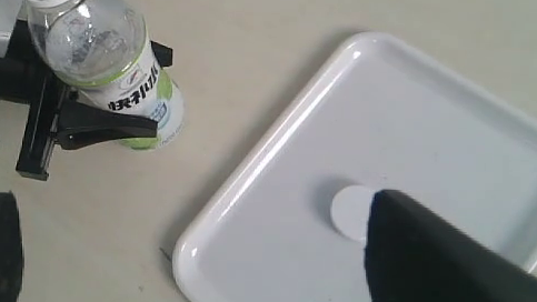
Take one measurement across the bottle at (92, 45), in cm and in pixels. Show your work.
Actual span ~ 5.5 cm
Opposite edges: (59, 77), (131, 9)
Span in the image = sqrt((131 - 59)**2 + (77 - 9)**2) = 99 px
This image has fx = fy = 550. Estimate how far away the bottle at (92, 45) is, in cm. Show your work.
Distance from the camera = focal length * actual span / span in the image = 550 * 5.5 / 99 = 30.6 cm
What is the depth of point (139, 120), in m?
0.365
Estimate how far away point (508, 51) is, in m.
0.430
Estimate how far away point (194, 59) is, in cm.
50.6
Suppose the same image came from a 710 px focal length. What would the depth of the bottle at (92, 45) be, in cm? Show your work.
Distance from the camera = focal length * actual span / span in the image = 710 * 5.5 / 99 = 39.4 cm
